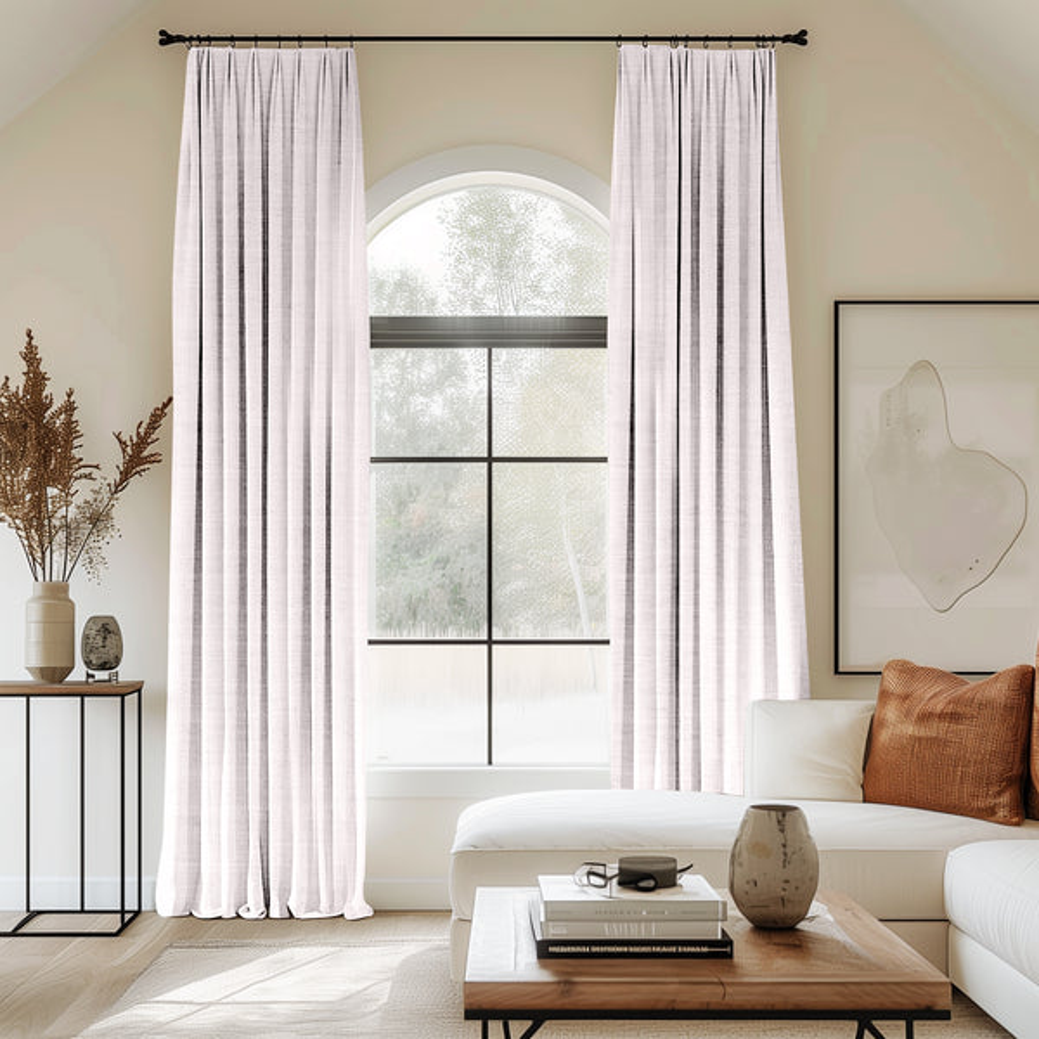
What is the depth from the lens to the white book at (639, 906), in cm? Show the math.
Edge pixels: (538, 900), (725, 900)
Real size across the view ~ 32.2 cm
Apparent size = 725 - 538 = 187 px
Focal length ~ 1160 px
Depth = focal length * real size / apparent size = 1160 * 32.2 / 187 = 199.7 cm
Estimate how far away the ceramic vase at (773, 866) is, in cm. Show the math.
Edge pixels: (773, 803), (773, 931)
Real size across the view ~ 23.0 cm
Apparent size = 931 - 803 = 128 px
Depth = focal length * real size / apparent size = 1160 * 23.0 / 128 = 208.4 cm
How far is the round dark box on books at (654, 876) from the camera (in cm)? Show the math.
Edge pixels: (616, 867), (692, 867)
Real size across the view ~ 13.5 cm
Apparent size = 692 - 616 = 76 px
Depth = focal length * real size / apparent size = 1160 * 13.5 / 76 = 206.1 cm
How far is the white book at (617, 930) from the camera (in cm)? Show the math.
Edge pixels: (534, 930), (722, 930)
Real size across the view ~ 32.3 cm
Apparent size = 722 - 534 = 188 px
Depth = focal length * real size / apparent size = 1160 * 32.3 / 188 = 199.3 cm
